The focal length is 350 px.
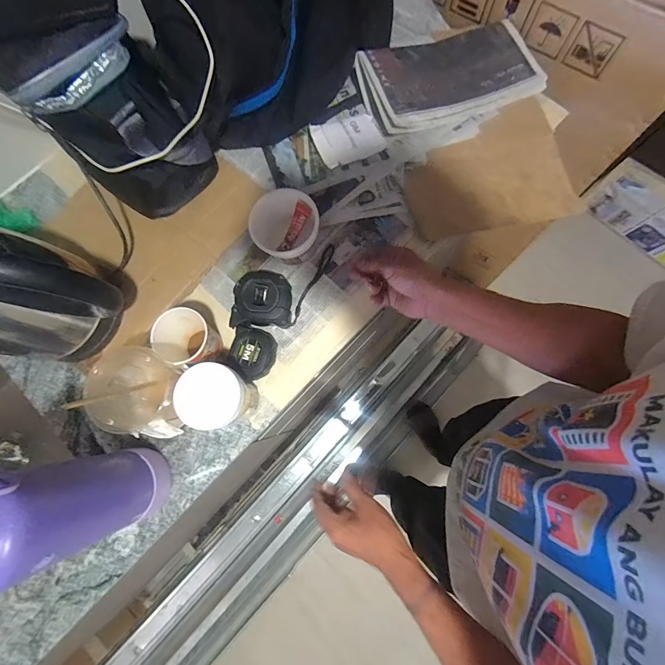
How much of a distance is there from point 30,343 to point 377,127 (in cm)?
58.5

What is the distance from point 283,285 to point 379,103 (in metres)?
0.33

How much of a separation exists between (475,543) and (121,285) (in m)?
0.58

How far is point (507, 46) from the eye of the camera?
2.032ft

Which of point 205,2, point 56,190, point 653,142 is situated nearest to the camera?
point 205,2

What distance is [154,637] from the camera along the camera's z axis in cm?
120.5

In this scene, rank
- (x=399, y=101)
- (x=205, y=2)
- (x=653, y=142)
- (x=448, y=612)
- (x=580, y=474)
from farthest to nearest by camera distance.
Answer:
(x=653, y=142)
(x=399, y=101)
(x=205, y=2)
(x=448, y=612)
(x=580, y=474)

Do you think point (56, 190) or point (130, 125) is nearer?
point (130, 125)

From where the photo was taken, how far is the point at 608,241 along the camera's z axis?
59.46 inches

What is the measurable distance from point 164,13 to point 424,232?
18.25 inches

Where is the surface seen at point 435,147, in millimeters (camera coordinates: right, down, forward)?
(168, -302, 570)

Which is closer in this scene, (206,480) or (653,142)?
(206,480)

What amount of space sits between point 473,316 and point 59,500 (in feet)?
1.51

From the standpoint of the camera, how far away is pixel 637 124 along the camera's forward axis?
63.2 cm

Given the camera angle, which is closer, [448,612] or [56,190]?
[448,612]

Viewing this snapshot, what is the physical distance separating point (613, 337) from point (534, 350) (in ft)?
0.25

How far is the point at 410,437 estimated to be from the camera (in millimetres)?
1344

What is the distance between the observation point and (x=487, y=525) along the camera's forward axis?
1.186 feet

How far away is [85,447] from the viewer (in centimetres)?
49.9

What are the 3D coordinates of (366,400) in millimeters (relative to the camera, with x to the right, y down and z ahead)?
(136, 267, 1381)

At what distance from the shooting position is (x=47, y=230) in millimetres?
577

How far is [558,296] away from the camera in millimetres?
1632

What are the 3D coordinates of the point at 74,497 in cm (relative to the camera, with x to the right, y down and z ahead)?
(-24.4, 15.6, 33.1)
